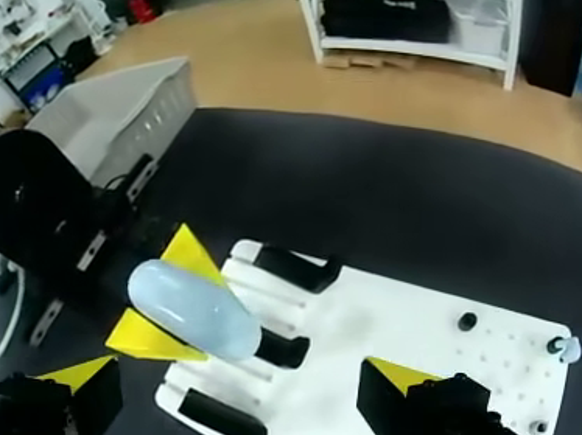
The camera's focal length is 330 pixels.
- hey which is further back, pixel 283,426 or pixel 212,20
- Pixel 212,20
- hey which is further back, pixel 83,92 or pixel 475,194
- Pixel 83,92
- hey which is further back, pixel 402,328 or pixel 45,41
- Pixel 45,41
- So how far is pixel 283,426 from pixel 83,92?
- 61.9 centimeters
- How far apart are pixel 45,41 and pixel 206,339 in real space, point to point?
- 453.6 centimeters
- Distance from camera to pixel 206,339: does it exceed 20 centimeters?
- No
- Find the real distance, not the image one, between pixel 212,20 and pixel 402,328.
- 342.3 centimeters
